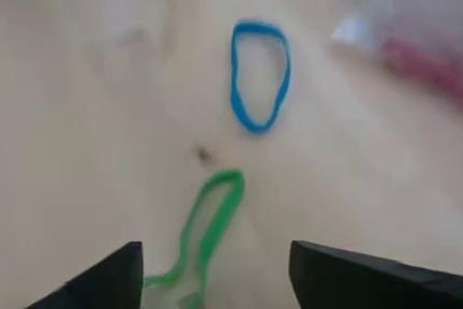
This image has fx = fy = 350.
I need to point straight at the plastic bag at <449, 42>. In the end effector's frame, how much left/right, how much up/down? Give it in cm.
Right 14.3 centimetres, then up 6.9 centimetres.

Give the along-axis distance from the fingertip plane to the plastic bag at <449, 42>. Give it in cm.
Approx. 12.2 centimetres.

